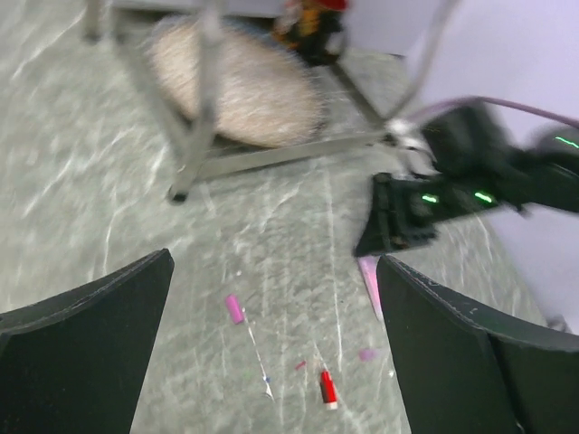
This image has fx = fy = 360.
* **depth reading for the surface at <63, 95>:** 424 millimeters.
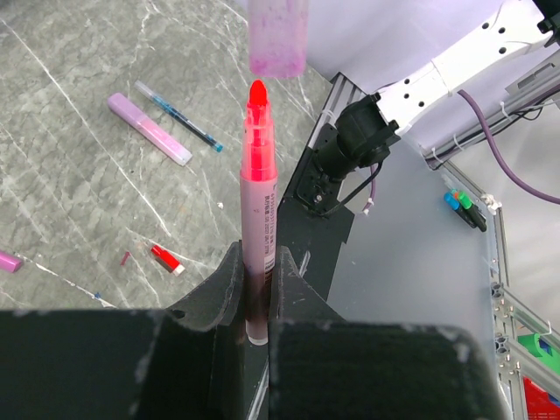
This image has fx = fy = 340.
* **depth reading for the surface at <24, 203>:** 329 millimeters.
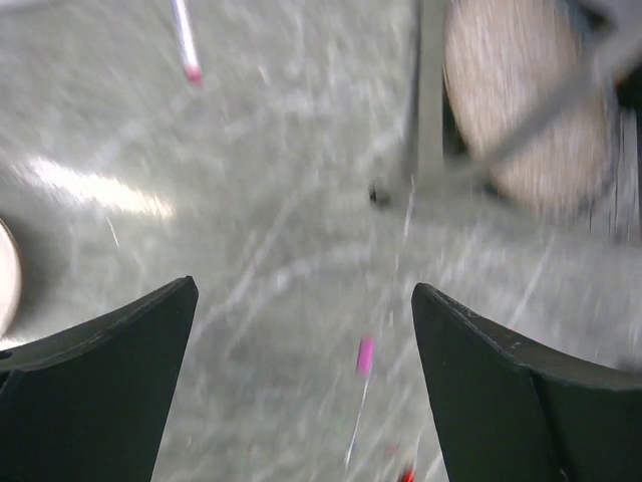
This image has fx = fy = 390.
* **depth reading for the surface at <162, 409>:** 119 millimeters.
